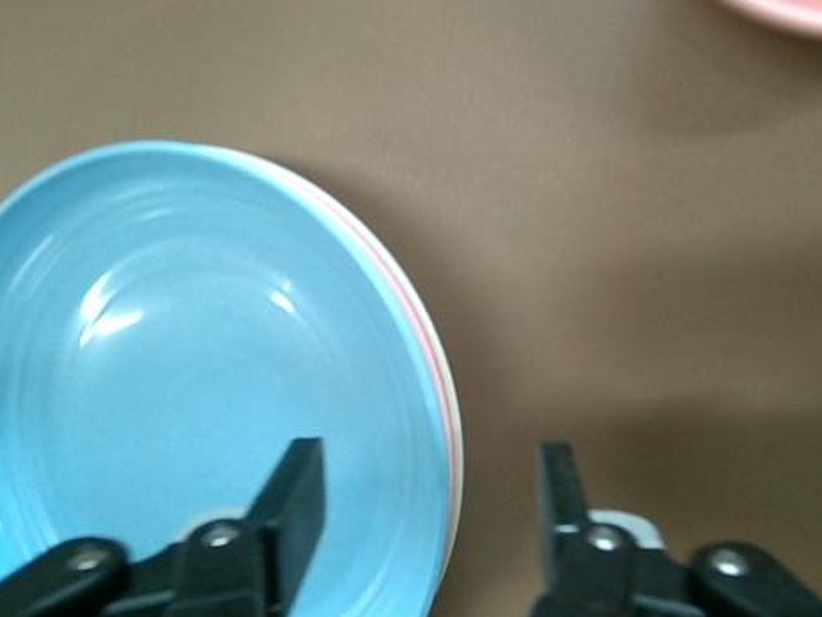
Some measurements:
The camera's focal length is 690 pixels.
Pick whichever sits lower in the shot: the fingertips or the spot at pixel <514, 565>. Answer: the spot at pixel <514, 565>
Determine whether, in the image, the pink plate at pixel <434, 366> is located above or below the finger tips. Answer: above
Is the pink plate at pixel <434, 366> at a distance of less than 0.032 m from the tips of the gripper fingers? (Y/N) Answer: N
